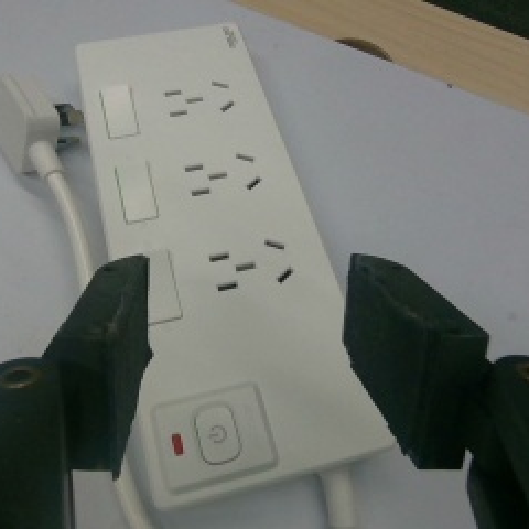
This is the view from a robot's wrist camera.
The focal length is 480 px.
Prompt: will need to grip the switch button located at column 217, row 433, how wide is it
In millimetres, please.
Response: about 13 millimetres

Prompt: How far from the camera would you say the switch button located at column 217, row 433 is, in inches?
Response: about 6 inches

